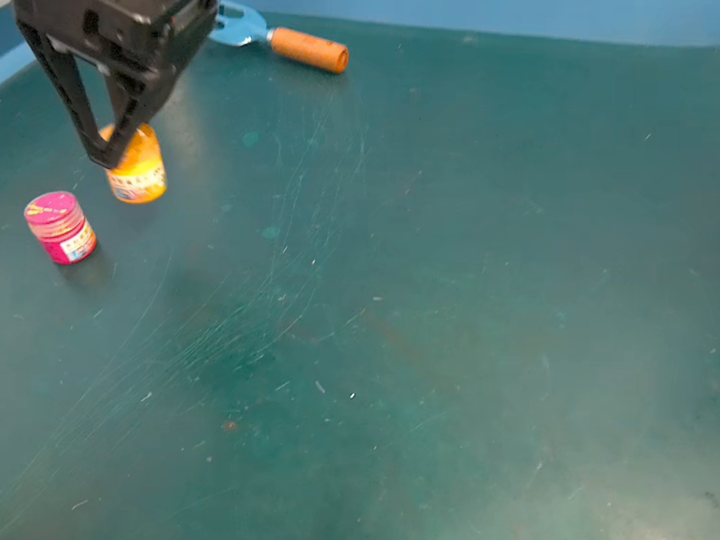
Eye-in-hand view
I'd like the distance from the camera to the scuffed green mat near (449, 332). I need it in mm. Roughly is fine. The scuffed green mat near (449, 332) is at a depth of 266mm.
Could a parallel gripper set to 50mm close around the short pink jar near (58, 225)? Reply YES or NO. YES.
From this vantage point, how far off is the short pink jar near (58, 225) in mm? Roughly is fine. From where the picture was taken, the short pink jar near (58, 225) is about 301mm away.
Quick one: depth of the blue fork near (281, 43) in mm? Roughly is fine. The depth of the blue fork near (281, 43) is 454mm.
